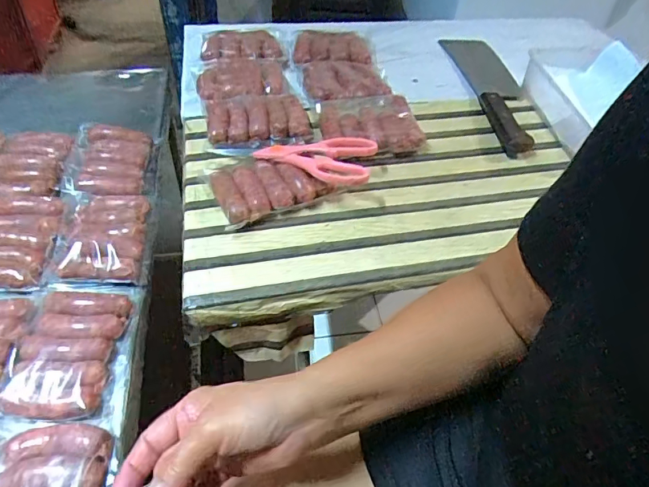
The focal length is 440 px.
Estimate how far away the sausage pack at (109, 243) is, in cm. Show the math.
Edges: (60, 238), (145, 238)
Physical span ~ 10.2 cm
Span in pixels = 145 - 60 = 85 px
Depth = focal length * physical span / span in pixels = 440 * 10.2 / 85 = 52.8 cm
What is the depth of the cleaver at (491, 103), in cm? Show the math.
Edges: (463, 39), (531, 152)
Physical span ~ 21.4 cm
Span in pixels = sqrt((531 - 463)**2 + (152 - 39)**2) = 132 px
Depth = focal length * physical span / span in pixels = 440 * 21.4 / 132 = 71.3 cm
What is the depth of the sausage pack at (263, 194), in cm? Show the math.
Edges: (227, 221), (333, 187)
Physical span ~ 13.2 cm
Span in pixels = sqrt((333 - 227)**2 + (221 - 187)**2) = 111 px
Depth = focal length * physical span / span in pixels = 440 * 13.2 / 111 = 52.3 cm
